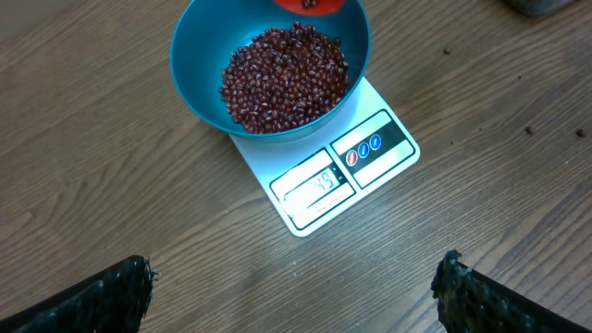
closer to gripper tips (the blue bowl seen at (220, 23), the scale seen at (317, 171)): The scale
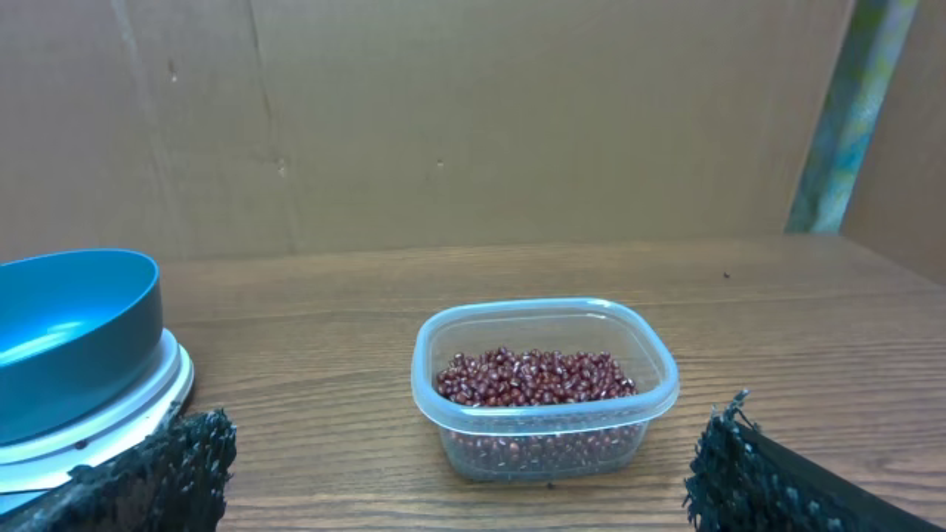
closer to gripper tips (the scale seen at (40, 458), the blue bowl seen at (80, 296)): The scale
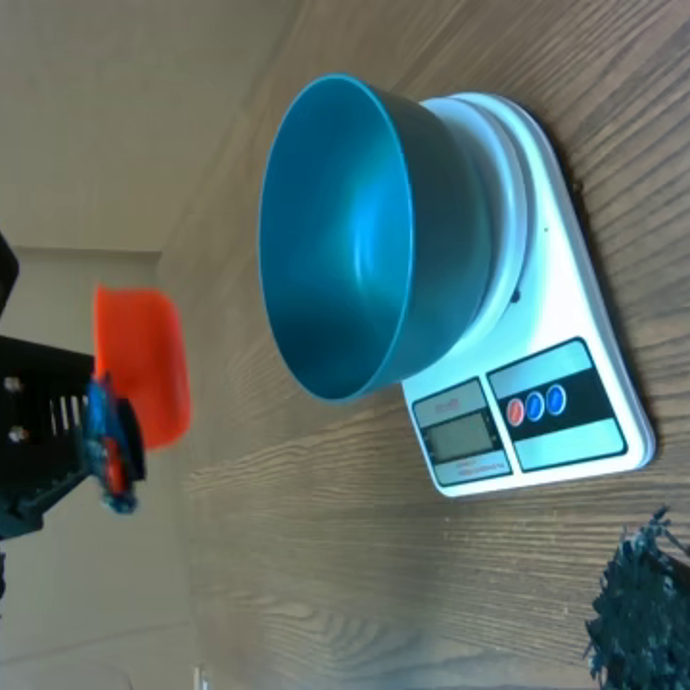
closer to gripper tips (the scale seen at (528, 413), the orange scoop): The orange scoop
